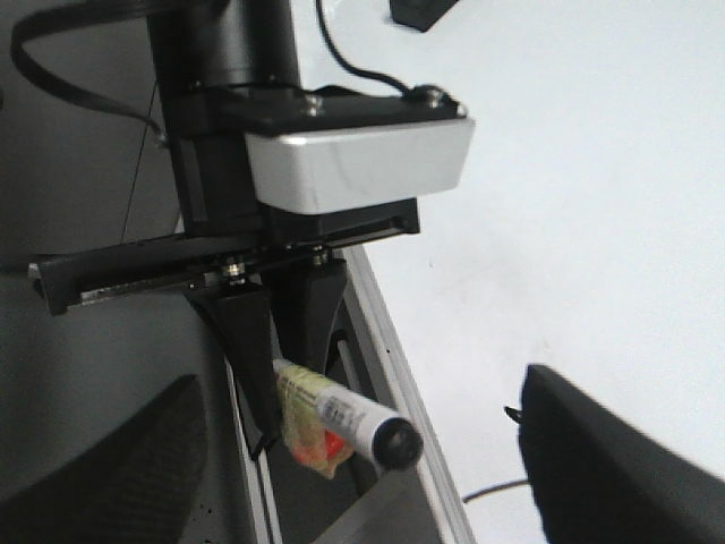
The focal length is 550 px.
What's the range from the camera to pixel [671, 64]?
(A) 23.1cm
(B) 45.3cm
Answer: B
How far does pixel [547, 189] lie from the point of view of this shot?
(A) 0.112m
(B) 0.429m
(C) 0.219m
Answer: B
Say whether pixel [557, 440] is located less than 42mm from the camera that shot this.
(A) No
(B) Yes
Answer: A
